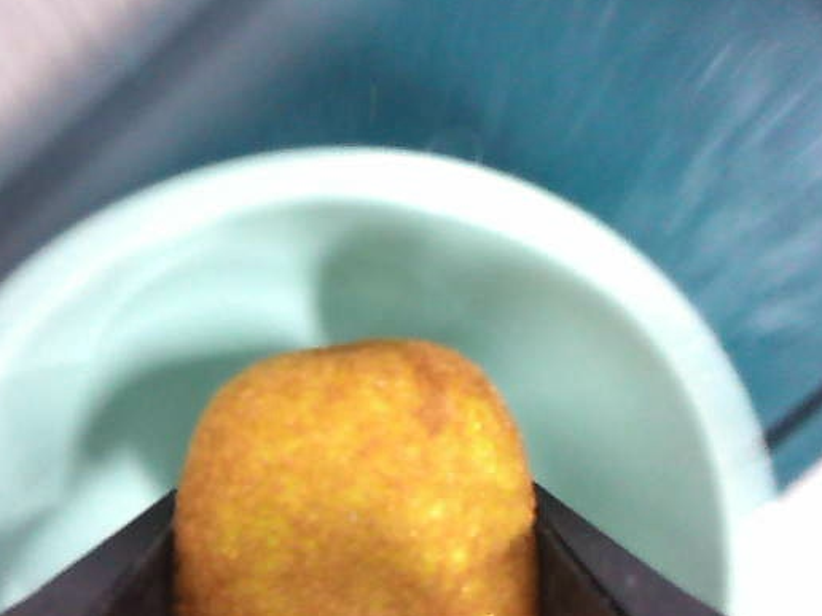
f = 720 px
1. If you stood in front of the camera looking at it, would the surrounding dark teal tray at x=727, y=128 be on your left?
yes
2. Moving sideways, through which edge could the surrounding dark teal tray at x=727, y=128 leave the frame only after the longer trip: right or left?
left
